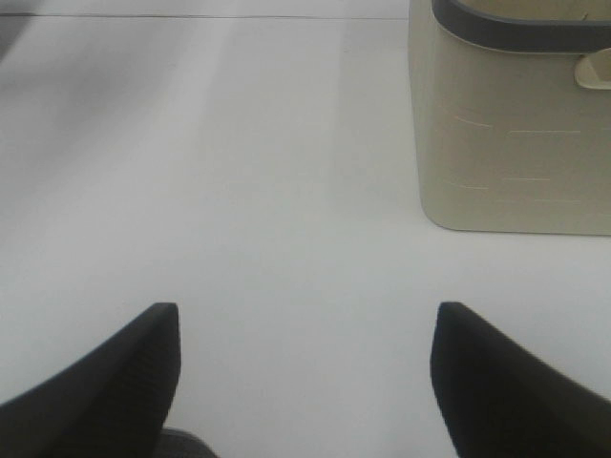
The sideways and vertical offset from the gripper's axis to the beige bin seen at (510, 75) is 12.8 centimetres right and 4.5 centimetres up.
The axial distance from the jaws to the beige bin is 19.9 centimetres.
